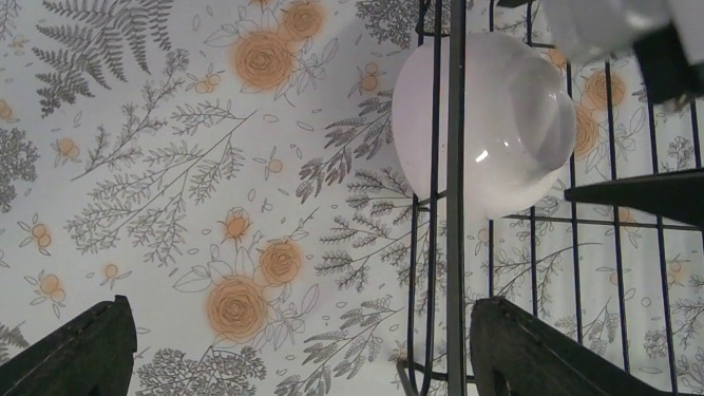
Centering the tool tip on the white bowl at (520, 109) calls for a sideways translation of 0.11 m to the right.
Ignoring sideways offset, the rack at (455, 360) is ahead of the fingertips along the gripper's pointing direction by 0.04 m.
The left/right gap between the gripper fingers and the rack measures 0.05 m to the right.
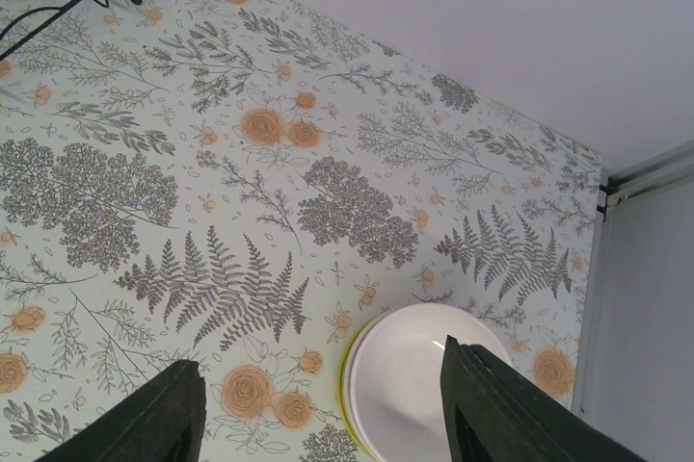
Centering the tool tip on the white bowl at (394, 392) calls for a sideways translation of 0.05 m to the right.
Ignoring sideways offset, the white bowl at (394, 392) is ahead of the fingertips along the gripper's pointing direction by 0.15 m.
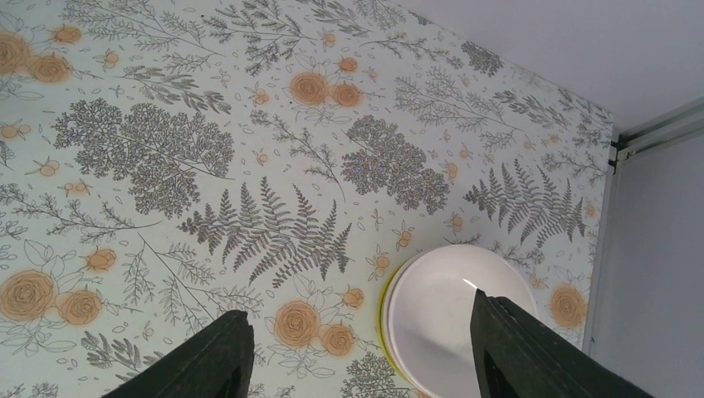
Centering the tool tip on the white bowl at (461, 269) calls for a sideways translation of 0.08 m to the right.
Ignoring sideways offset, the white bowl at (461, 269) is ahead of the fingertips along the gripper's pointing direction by 0.16 m.
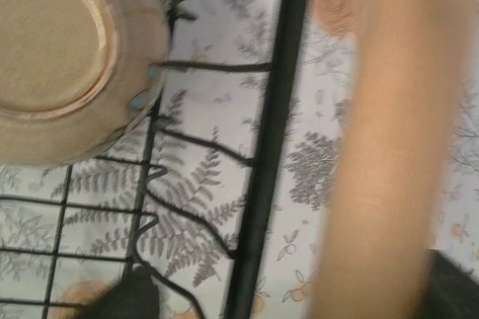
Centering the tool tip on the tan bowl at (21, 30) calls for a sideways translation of 0.09 m to the left.
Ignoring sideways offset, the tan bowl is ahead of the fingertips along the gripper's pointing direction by 0.07 m.
